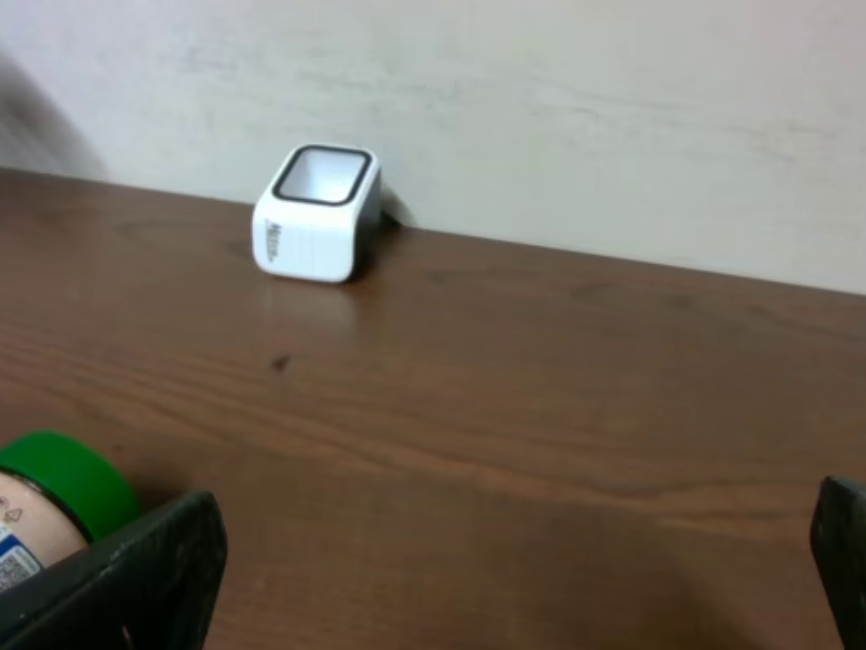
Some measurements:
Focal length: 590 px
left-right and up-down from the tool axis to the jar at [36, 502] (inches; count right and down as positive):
-6.8, 3.1
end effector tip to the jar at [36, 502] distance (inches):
8.3
